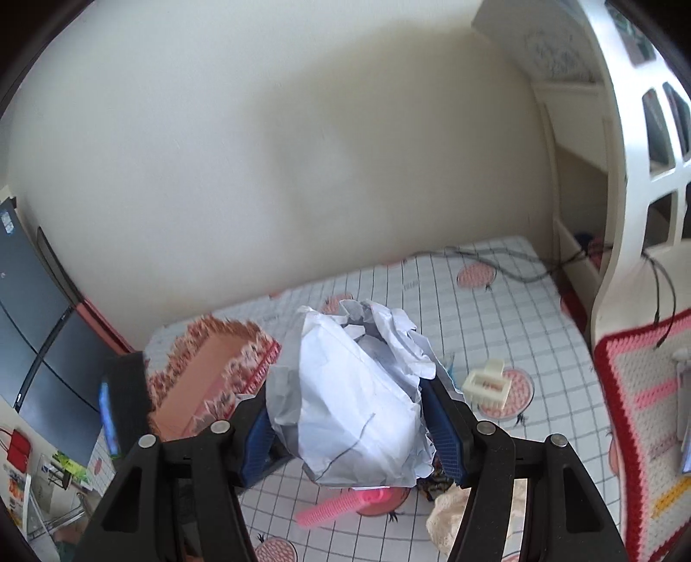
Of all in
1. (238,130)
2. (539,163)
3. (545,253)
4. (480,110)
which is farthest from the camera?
(545,253)

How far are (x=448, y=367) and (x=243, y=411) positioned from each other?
288 mm

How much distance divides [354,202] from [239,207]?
0.889ft

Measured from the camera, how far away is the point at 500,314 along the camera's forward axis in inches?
13.21

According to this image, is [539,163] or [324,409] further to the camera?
[539,163]

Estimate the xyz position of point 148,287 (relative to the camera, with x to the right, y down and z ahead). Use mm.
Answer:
(-813, -71, 842)

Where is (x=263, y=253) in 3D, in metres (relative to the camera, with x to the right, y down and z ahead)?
(-0.218, -0.129, 0.633)

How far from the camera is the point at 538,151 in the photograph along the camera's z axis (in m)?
0.34

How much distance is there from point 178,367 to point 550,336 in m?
0.61

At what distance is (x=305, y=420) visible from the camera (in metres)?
0.08

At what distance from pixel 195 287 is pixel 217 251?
0.21 m

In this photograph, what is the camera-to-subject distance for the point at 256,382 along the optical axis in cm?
32.3

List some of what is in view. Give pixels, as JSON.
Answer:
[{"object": "cable", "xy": [497, 264]}, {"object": "white shelf", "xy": [613, 182]}]

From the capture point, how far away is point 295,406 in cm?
8.1

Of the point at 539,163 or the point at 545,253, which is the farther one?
the point at 545,253

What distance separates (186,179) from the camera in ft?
1.67

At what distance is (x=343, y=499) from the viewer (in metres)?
0.22

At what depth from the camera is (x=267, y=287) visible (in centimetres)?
70.9
